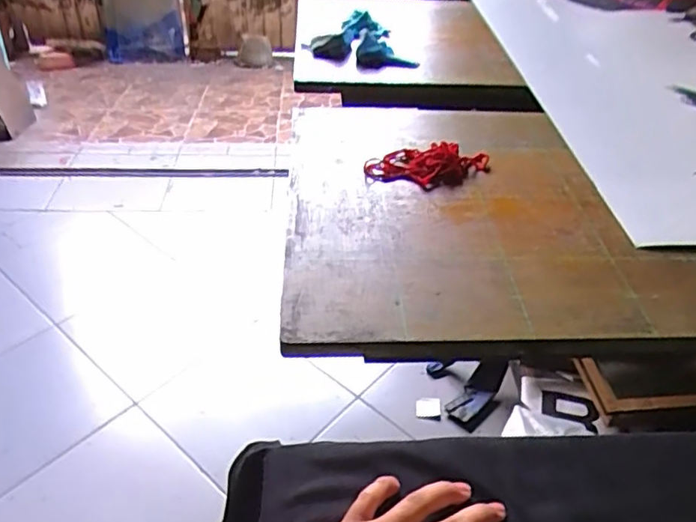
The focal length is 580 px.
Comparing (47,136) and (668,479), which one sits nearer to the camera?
(668,479)

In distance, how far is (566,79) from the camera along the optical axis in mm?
799

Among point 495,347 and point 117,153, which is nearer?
point 495,347

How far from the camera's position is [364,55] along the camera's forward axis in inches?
33.64

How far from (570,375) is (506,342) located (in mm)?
834

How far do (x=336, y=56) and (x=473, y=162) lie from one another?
0.41 m

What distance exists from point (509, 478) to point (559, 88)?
593 mm

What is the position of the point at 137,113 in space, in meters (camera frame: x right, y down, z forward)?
(-0.973, -0.684, 2.714)

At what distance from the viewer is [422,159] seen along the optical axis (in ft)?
2.05

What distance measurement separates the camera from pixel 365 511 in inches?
12.54

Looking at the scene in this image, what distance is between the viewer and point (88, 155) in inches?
91.66

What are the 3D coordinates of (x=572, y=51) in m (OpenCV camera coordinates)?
(0.341, -0.319, 0.869)

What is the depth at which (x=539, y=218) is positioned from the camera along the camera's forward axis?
0.56m

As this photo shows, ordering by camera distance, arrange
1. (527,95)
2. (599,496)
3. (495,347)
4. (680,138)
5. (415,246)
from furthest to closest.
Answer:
(527,95), (680,138), (415,246), (495,347), (599,496)

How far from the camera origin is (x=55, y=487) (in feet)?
4.45

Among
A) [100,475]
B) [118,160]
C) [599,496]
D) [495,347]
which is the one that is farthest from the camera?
[118,160]

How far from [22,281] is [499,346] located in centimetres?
168.3

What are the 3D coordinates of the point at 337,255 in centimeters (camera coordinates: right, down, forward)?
(-0.9, -0.5, 51.5)

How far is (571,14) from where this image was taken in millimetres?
1004

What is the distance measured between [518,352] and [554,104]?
42.5cm

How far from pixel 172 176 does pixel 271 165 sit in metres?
0.37

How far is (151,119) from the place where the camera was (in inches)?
103.11

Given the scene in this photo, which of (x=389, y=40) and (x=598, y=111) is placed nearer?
(x=598, y=111)
